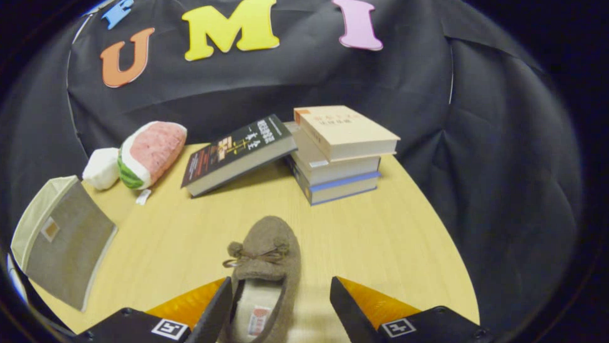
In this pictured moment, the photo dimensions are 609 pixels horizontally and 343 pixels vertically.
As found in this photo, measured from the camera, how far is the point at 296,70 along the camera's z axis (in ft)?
2.04

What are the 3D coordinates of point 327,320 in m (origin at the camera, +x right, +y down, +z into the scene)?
(0.034, 0.208, 0.179)

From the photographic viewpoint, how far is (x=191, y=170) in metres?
0.43

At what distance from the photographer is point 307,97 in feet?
2.23

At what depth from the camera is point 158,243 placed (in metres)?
0.27

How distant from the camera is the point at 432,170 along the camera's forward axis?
0.81 meters

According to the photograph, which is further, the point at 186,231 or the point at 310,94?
the point at 310,94

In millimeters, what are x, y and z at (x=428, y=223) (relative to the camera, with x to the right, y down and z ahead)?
(255, 112, 338)

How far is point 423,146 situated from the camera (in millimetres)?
796

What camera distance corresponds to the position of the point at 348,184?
398 mm

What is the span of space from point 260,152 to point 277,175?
0.12 metres

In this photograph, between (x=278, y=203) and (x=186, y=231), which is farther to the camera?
(x=278, y=203)

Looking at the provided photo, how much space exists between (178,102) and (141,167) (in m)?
0.41

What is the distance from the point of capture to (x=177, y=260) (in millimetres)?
249

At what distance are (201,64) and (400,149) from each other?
35.07 inches

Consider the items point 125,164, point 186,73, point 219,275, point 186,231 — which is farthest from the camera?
point 186,73

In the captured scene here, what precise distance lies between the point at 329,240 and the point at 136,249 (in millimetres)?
365

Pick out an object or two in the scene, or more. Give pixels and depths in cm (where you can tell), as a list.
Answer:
- wooden table [381, 238]: 31.0 cm
- brown fuzzy slipper [263, 282]
- storage box [63, 238]
- dark book [238, 153]: 40.5 cm
- watermelon-slice plush [151, 153]: 41.4 cm
